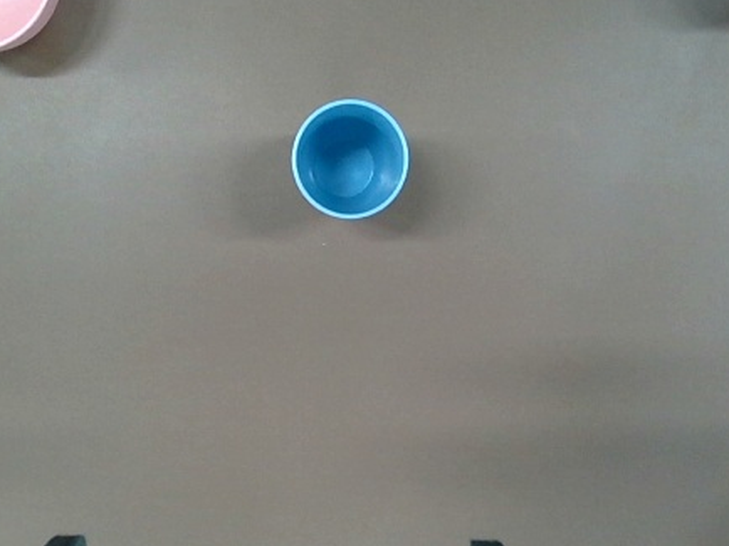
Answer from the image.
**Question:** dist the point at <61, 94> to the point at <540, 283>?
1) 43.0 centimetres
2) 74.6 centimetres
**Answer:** 1) 43.0 centimetres

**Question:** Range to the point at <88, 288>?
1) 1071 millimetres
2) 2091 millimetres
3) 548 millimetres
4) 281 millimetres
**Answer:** 3) 548 millimetres

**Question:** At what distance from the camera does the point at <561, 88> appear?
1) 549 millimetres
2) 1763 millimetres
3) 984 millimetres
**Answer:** 1) 549 millimetres

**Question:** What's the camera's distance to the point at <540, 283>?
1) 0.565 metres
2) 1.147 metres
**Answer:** 1) 0.565 metres

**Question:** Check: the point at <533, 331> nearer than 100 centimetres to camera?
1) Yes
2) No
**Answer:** 1) Yes

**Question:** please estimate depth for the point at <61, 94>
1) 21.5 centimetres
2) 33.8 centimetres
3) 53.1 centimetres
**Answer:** 3) 53.1 centimetres

